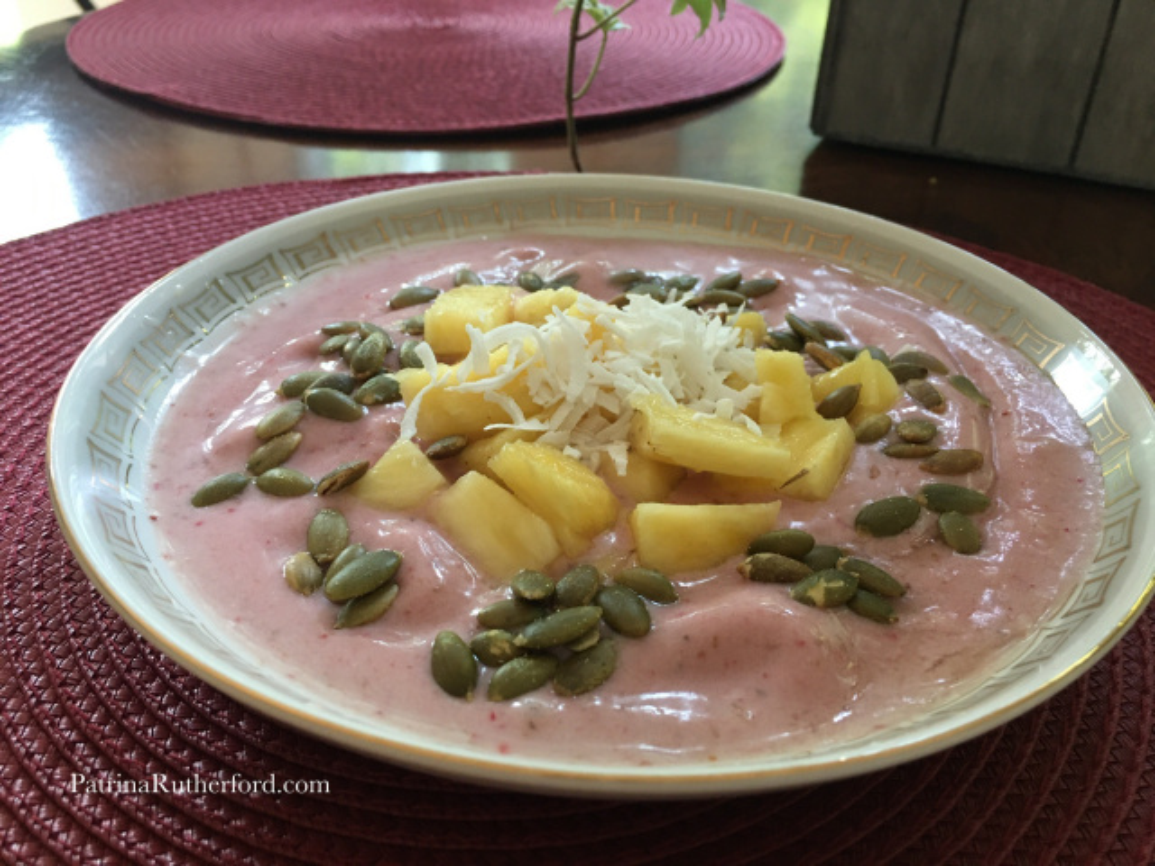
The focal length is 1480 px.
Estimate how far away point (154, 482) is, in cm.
24.2
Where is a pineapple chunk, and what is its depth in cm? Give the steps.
Position in the image: (706, 442)
Edge pixels: (634, 423), (789, 466)
Span in pixels = √((789 - 634)² + (466 - 423)²) = 161 px
Actual span ≈ 2.5 cm
Distance from the camera = focal length · actual span / span in pixels = 1480 · 2.5 / 161 = 23.0 cm
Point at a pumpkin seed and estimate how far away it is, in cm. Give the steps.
Position in the image: (558, 628)
Edge pixels: (515, 643), (600, 612)
Span in pixels = √((600 - 515)² + (643 - 612)²) = 90 px
Actual span ≈ 1.3 cm
Distance from the camera = focal length · actual span / span in pixels = 1480 · 1.3 / 90 = 21.4 cm
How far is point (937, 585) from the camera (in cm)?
22.4
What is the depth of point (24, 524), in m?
0.242
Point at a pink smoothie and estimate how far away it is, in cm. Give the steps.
Position in the image: (720, 619)
Edge pixels: (157, 504), (1089, 554)
Span in pixels = √((1089 - 157)² + (554 - 504)²) = 933 px
Actual span ≈ 14.0 cm
Distance from the camera = focal length · actual span / span in pixels = 1480 · 14.0 / 933 = 22.2 cm
